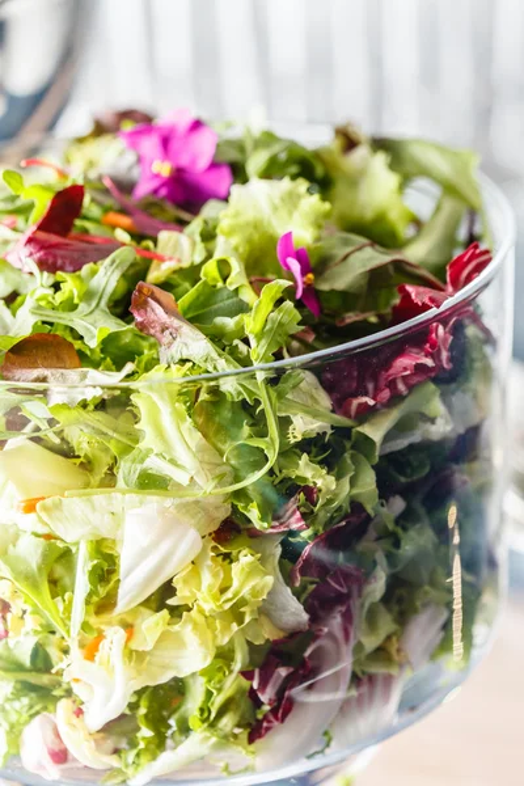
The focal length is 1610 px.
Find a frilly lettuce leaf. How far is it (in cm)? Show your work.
Pixel: (194, 719)
Opposite edges: (127, 776), (248, 663)
Size in the image = √((248 - 127)² + (776 - 663)²) = 166 px
Real size ≈ 5.0 cm
Distance = focal length · real size / size in the image = 1610 · 5.0 / 166 = 48.5 cm
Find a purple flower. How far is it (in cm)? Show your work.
Pixel: (178, 160)
Opposite edges: (134, 126), (225, 197)
Size in the image = √((225 - 134)² + (197 - 126)²) = 115 px
Real size ≈ 4.5 cm
Distance = focal length · real size / size in the image = 1610 · 4.5 / 115 = 63.0 cm
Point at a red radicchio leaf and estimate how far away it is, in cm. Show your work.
Pixel: (307, 671)
Opposite edges: (249, 742), (358, 569)
Size in the image = √((358 - 249)² + (742 - 569)²) = 204 px
Real size ≈ 6.2 cm
Distance = focal length · real size / size in the image = 1610 · 6.2 / 204 = 48.9 cm
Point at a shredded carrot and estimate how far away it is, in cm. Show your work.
Pixel: (112, 241)
Opposite edges: (68, 235), (172, 260)
Size in the image = √((172 - 68)² + (260 - 235)²) = 107 px
Real size ≈ 3.7 cm
Distance = focal length · real size / size in the image = 1610 · 3.7 / 107 = 55.7 cm
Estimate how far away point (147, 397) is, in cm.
44.3
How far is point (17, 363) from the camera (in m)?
0.47
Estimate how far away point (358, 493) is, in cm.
47.3
